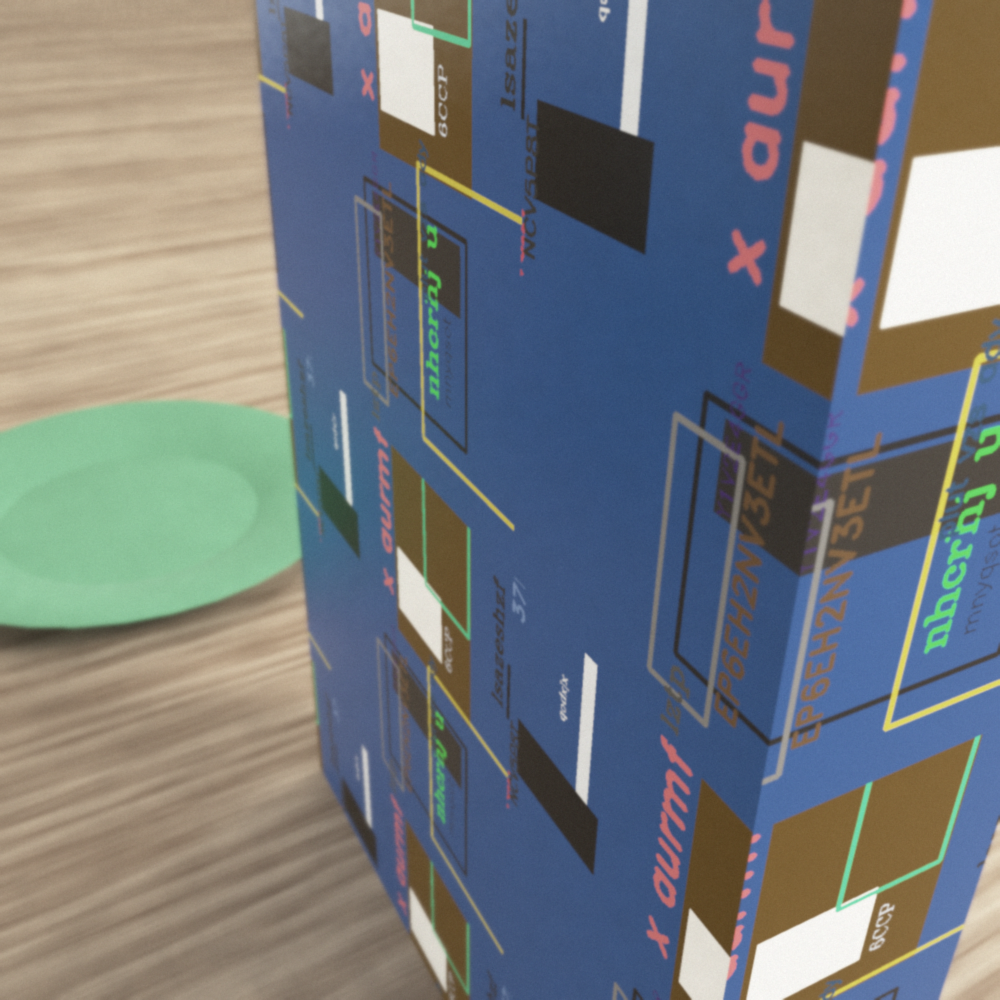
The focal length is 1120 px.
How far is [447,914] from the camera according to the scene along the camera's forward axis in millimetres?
274

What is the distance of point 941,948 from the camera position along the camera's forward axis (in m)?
0.187

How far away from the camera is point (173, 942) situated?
0.309m

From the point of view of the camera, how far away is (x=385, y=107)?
19.6cm

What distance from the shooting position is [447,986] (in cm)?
28.8

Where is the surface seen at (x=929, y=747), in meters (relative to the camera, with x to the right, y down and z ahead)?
(0.059, 0.034, 0.154)

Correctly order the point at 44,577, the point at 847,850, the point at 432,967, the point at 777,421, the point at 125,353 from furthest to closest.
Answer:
the point at 125,353 → the point at 44,577 → the point at 432,967 → the point at 847,850 → the point at 777,421

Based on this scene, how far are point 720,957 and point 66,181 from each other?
1.004m

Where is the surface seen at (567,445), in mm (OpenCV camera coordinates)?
(10, -8, 164)

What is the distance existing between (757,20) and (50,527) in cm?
44.3

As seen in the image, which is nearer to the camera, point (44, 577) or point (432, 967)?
point (432, 967)

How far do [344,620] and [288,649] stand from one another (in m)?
0.132

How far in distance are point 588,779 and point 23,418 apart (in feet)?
1.616

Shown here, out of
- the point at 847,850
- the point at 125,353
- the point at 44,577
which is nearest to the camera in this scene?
the point at 847,850

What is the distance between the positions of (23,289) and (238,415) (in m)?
0.289

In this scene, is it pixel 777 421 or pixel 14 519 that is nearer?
pixel 777 421

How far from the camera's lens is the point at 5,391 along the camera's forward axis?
0.617 meters

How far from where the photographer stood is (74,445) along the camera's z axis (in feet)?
1.780

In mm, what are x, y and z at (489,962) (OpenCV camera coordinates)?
(-2, 105, 252)

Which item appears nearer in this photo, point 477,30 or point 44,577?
point 477,30

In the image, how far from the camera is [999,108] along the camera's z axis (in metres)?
0.104

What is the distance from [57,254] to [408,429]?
695mm

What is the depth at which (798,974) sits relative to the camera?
16.7 centimetres
